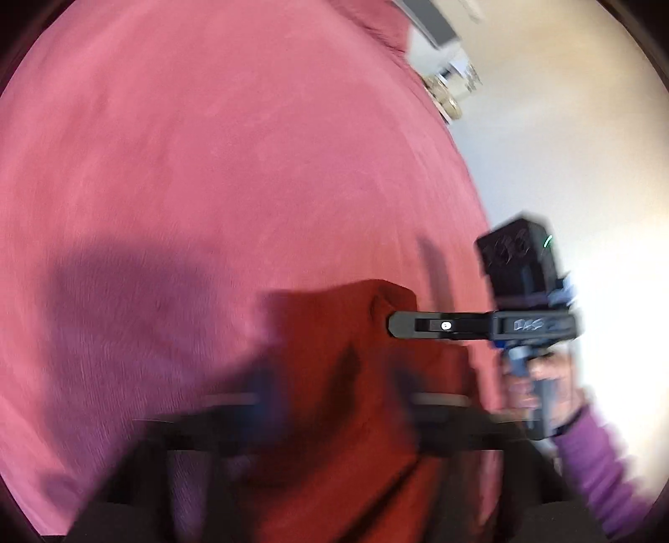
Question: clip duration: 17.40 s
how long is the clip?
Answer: 17.40 s

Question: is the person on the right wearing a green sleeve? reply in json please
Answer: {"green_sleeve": false, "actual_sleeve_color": "purple"}

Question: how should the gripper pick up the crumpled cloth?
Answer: pinch a raised fold gently and lift slowly so the fabric doesn't slip or snag.

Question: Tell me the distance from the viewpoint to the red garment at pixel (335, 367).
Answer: I'd estimate 18.3 cm.

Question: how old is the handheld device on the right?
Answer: i can't tell its age from a photo.

